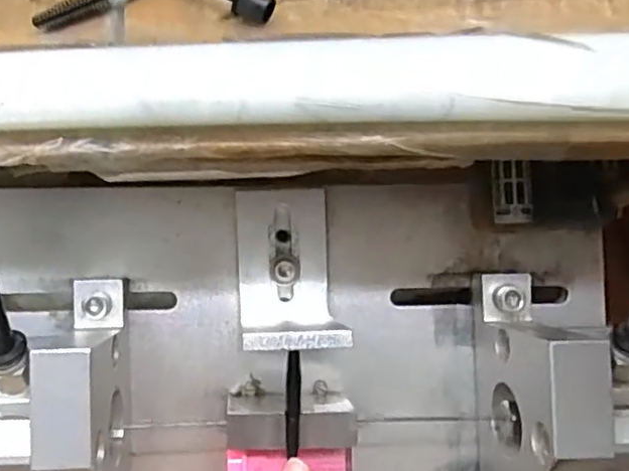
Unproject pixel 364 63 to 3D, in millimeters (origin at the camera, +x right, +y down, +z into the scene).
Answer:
(15, -51, 188)

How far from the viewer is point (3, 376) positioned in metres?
0.193

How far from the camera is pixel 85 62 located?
0.184 m

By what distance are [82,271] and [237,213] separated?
0.235 ft

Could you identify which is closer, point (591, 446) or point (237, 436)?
point (591, 446)

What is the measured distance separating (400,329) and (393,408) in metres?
0.034

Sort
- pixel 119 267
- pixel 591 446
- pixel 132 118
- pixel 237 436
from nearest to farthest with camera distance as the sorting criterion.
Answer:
pixel 132 118 → pixel 591 446 → pixel 237 436 → pixel 119 267

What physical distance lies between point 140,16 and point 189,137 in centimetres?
4.9

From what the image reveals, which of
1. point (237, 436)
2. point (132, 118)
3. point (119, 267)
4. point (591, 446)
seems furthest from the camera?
point (119, 267)

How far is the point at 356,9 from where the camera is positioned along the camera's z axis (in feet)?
0.687

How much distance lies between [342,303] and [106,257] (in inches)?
4.06

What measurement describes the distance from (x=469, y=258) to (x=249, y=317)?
0.098 m

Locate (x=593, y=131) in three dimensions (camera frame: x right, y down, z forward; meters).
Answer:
(0.084, -0.032, 0.200)

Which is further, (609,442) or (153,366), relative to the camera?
(153,366)

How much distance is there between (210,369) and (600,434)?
0.475 feet

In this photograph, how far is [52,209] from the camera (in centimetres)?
26.2

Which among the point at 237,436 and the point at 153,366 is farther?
the point at 153,366

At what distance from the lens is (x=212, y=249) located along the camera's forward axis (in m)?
0.264

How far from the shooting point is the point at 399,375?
0.276 m

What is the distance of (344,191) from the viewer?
27.2cm

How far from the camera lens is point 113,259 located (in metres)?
0.263

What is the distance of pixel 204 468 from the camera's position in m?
0.265

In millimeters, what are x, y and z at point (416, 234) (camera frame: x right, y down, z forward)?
(43, 0, 278)
